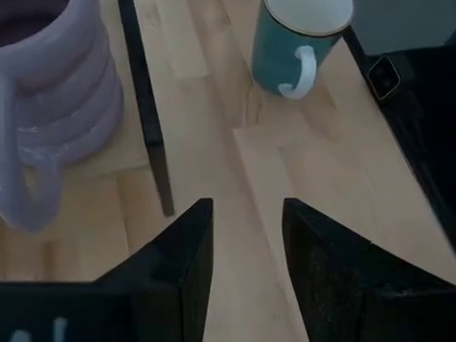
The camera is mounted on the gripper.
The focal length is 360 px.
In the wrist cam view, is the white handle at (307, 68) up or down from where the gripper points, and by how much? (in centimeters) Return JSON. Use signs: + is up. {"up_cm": 1.7}
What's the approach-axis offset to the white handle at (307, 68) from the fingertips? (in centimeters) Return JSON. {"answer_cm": 25.8}
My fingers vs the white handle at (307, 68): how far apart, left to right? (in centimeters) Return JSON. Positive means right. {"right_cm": 7.3}
